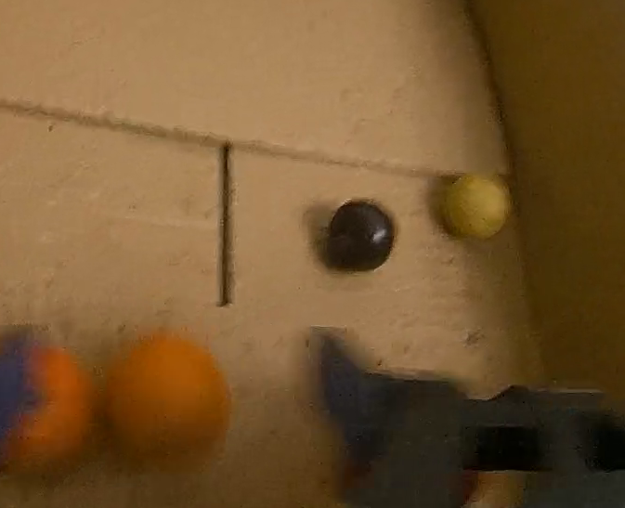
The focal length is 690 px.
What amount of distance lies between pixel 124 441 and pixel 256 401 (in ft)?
0.179

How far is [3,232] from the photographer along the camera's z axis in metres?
0.208

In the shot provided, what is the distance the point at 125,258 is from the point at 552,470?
6.72 inches

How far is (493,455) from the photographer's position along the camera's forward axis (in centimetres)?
10.1

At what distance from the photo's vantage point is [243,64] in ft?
0.885

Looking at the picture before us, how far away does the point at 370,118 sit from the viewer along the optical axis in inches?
11.21

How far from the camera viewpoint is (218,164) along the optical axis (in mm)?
251

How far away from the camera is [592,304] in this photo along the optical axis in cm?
25.0

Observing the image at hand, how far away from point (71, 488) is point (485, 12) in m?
0.281

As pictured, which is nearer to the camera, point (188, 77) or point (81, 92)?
point (81, 92)

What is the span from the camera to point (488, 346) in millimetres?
267

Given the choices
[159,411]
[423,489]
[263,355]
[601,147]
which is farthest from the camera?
[601,147]

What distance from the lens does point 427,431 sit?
9.4 centimetres

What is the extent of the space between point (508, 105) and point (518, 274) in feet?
0.259

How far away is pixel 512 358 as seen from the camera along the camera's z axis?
26.9 centimetres

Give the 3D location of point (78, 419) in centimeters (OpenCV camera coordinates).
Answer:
(-6.1, 4.6, 17.5)

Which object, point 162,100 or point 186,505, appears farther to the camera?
point 162,100

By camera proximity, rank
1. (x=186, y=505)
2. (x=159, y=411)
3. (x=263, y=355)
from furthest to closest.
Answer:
(x=263, y=355) > (x=186, y=505) > (x=159, y=411)

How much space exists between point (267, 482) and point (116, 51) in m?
0.167

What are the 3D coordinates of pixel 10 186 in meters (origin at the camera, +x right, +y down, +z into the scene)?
(-0.100, -0.022, 0.214)

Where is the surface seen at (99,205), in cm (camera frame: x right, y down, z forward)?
(-7.2, -1.6, 22.6)

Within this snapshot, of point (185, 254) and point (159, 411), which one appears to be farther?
point (185, 254)

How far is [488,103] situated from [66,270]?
0.205 meters
